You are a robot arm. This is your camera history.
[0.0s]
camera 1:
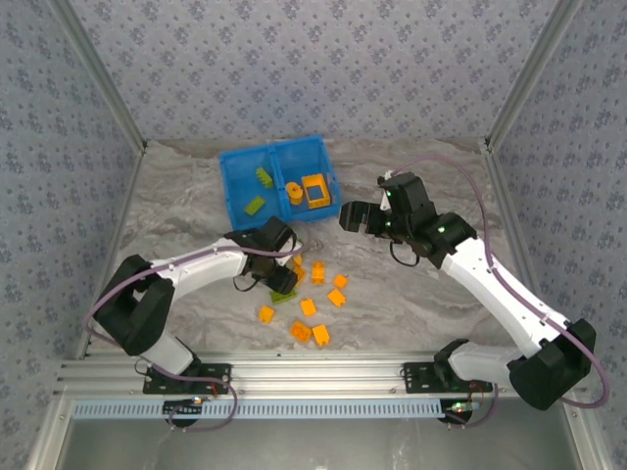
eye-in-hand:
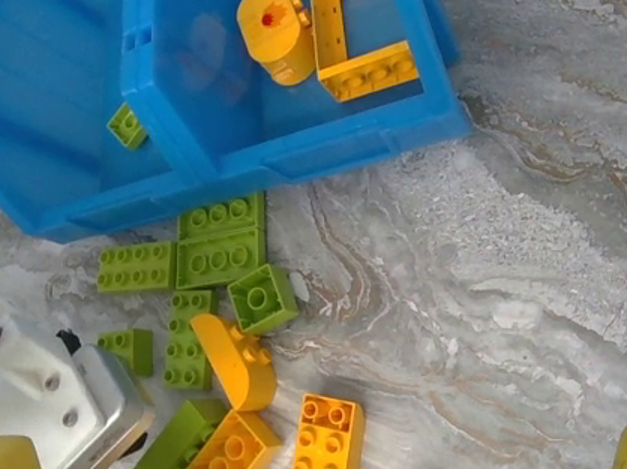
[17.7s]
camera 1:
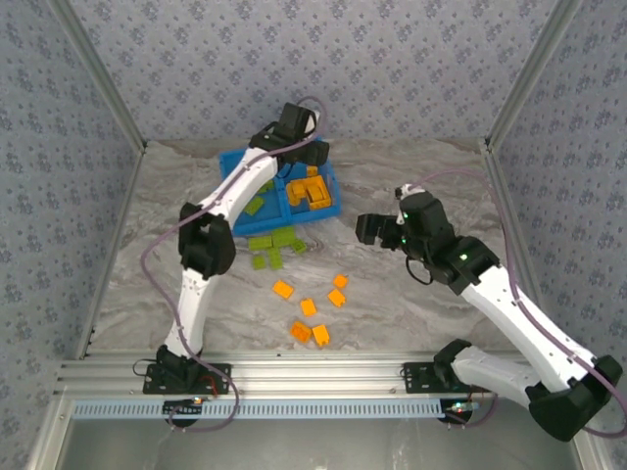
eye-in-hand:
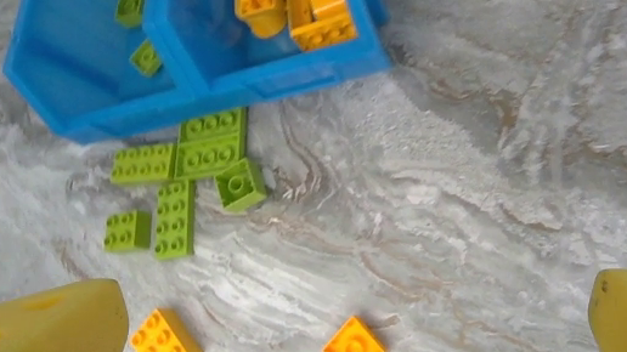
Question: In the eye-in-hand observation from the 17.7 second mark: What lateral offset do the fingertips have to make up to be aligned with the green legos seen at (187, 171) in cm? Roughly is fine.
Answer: left by 14

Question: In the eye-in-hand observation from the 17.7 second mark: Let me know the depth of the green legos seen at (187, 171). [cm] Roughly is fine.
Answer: 41

